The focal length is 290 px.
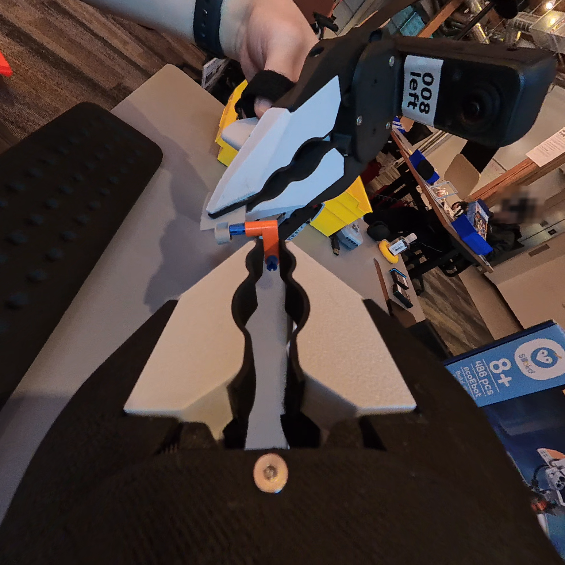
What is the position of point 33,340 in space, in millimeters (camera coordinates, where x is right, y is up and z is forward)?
(-158, -36, 184)

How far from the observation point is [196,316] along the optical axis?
8.9 centimetres

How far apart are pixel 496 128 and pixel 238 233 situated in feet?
0.500

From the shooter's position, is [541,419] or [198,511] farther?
[541,419]

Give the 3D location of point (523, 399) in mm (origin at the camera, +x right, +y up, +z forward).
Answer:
(253, -121, 324)

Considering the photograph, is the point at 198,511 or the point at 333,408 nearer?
the point at 198,511

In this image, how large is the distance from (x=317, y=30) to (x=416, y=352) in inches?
78.19

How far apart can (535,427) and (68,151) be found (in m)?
0.526

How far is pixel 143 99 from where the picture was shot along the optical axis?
42.3 centimetres

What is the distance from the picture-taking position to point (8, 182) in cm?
21.5

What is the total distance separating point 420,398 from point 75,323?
0.240m

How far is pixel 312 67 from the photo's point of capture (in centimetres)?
14.7

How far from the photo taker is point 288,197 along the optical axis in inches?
6.72

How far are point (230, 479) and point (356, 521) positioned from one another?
21mm

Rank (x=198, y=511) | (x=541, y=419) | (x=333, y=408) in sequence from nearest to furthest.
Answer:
(x=198, y=511)
(x=333, y=408)
(x=541, y=419)

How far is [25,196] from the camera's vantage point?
0.218 metres

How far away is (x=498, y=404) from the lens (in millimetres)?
338

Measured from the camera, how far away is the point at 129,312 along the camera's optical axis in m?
0.250

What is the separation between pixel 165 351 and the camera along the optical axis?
0.078m

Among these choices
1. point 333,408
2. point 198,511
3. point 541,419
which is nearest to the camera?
point 198,511

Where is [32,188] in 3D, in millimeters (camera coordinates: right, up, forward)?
(-199, 75, 224)

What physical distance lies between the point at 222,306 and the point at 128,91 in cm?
205.3

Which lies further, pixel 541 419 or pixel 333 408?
pixel 541 419
